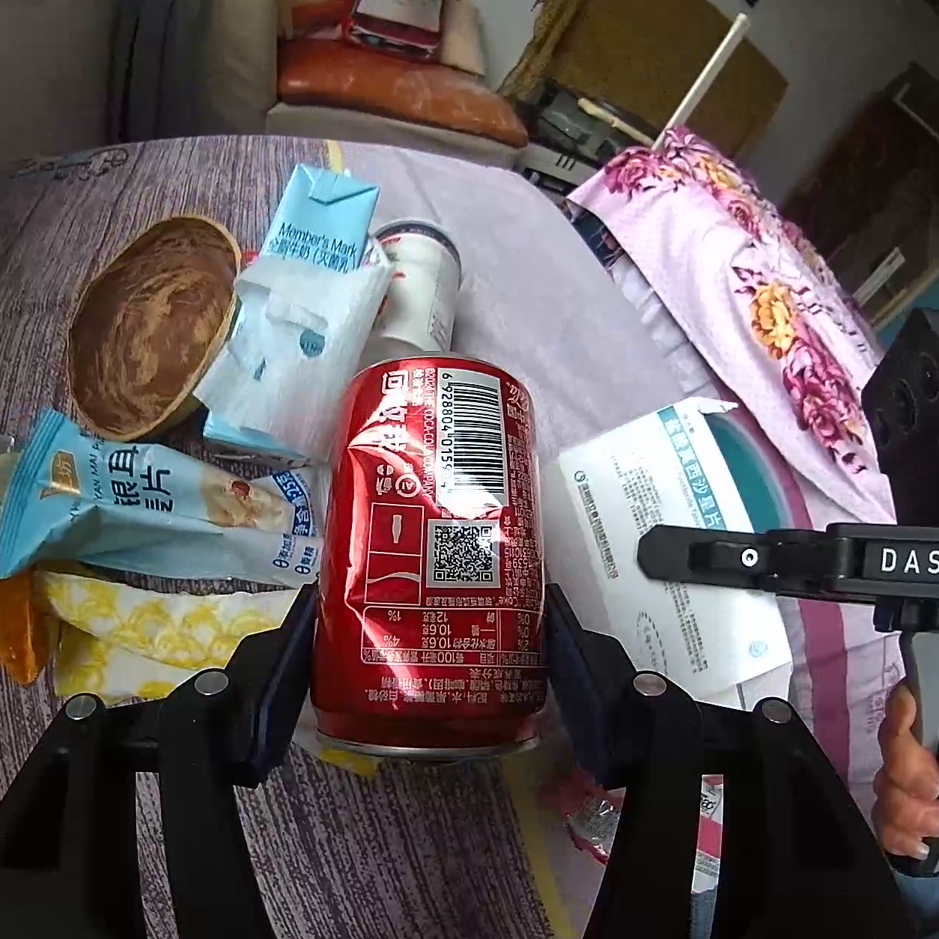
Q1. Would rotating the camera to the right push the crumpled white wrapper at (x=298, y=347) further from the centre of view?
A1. yes

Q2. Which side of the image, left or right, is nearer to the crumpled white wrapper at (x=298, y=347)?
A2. left

